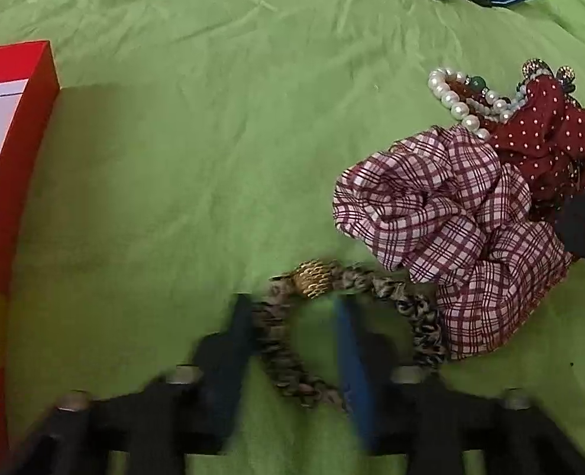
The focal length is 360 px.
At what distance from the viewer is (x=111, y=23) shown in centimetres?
16.8

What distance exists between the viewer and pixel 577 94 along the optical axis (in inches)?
9.32

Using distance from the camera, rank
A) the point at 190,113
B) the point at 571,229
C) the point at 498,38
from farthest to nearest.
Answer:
the point at 498,38
the point at 190,113
the point at 571,229

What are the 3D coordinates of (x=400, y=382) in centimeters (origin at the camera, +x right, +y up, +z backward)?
(2.5, -3.4, -7.8)

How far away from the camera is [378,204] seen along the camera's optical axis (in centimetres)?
11.3

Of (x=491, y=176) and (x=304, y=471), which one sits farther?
(x=491, y=176)

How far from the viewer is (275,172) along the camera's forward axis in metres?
0.143

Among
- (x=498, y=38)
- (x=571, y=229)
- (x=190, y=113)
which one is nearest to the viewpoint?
(x=571, y=229)

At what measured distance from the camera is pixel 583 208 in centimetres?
8.1

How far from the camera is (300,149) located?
15.0 cm

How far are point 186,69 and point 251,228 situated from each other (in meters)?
0.092

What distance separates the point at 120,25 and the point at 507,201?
0.218m

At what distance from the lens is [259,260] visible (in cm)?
12.6

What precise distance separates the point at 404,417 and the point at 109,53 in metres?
0.203

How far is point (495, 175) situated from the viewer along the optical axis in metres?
0.120

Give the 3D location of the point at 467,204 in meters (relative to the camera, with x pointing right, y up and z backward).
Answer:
(0.063, 0.011, -0.119)

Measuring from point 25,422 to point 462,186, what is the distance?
0.568ft

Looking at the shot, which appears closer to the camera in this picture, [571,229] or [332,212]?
[571,229]

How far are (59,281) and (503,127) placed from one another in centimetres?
21.0

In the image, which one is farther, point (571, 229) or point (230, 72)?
point (230, 72)

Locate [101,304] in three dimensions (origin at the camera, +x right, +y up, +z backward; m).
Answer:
(-0.064, -0.023, -0.109)

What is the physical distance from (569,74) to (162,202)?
234 millimetres

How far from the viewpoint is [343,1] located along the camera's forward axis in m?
0.211
